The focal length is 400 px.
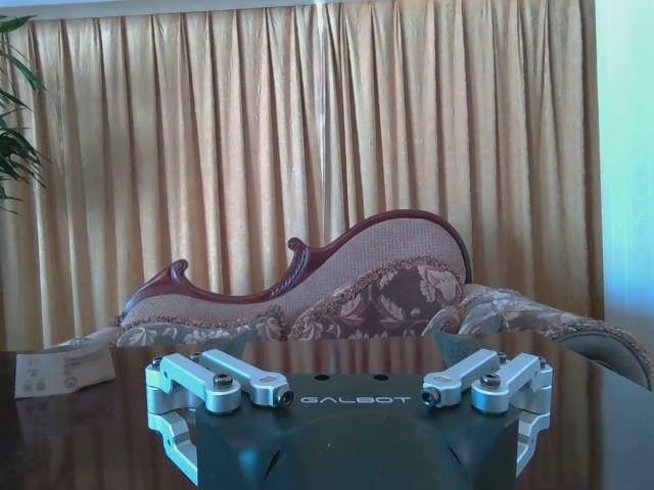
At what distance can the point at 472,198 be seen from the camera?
7.807ft

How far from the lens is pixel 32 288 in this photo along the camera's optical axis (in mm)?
2423

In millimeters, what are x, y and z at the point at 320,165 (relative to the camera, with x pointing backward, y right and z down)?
(-2368, -14, -483)

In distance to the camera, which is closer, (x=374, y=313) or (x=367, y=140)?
(x=374, y=313)

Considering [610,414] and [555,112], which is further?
[555,112]

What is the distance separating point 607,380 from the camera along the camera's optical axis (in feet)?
1.52

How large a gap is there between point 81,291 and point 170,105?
1.25 metres

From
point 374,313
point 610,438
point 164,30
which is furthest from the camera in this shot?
point 164,30

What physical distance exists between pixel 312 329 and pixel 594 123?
82.79 inches

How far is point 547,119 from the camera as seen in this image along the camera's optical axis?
2362 mm

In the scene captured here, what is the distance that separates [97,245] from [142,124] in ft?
2.59

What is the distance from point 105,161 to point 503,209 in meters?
2.41

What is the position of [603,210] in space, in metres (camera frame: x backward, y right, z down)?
(-1.984, 1.404, -0.183)

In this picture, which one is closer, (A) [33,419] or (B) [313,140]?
(A) [33,419]

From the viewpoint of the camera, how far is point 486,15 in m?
2.35

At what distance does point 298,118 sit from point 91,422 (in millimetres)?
2151

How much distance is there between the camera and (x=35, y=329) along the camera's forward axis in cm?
243.0

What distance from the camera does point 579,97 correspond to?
2.35 m

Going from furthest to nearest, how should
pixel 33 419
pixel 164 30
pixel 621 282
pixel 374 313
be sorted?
pixel 164 30 > pixel 621 282 > pixel 374 313 > pixel 33 419

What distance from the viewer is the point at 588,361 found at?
1.705ft

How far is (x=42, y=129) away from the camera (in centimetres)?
238.8

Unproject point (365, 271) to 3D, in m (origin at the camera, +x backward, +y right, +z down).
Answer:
(-1.771, 0.188, 0.105)

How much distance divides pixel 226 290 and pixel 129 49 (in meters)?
1.55
